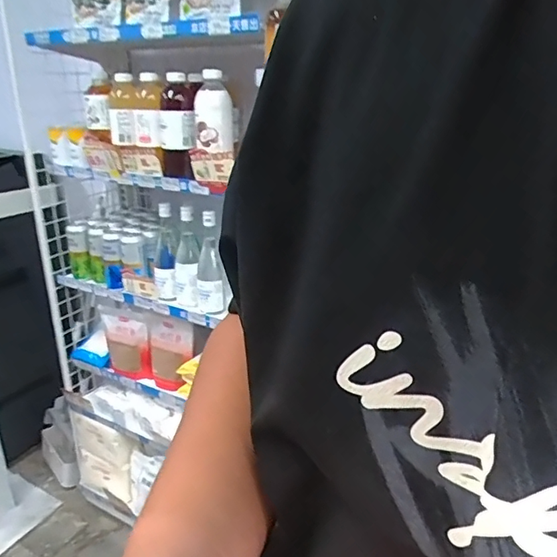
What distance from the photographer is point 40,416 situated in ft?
6.661

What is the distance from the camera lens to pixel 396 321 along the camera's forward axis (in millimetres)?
203

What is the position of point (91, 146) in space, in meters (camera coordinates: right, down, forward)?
(-0.469, -0.331, 1.248)

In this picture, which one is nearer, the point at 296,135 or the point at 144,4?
the point at 296,135

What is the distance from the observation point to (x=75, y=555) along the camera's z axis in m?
1.588

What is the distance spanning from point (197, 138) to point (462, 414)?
3.309 feet

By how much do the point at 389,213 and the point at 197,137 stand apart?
38.16 inches

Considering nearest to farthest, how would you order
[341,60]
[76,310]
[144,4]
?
1. [341,60]
2. [144,4]
3. [76,310]

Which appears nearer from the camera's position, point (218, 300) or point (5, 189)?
point (218, 300)

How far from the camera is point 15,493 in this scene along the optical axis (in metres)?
1.800

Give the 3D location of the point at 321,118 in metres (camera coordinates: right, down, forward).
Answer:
(0.021, -0.079, 0.247)

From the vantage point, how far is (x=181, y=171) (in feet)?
3.855

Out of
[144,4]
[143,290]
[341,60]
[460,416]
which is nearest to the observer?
[460,416]

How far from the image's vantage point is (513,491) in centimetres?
16.6

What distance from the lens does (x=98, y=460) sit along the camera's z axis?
5.253 ft

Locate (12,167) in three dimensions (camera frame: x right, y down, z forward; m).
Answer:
(-0.960, -0.400, 1.797)

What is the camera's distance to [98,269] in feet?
4.677

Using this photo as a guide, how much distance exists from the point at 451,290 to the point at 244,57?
1.237m

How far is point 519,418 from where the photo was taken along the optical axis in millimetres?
164

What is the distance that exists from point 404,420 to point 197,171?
95.5 cm

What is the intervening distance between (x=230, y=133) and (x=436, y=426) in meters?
1.024

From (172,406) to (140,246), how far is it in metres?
0.470

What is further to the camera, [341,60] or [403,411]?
[341,60]
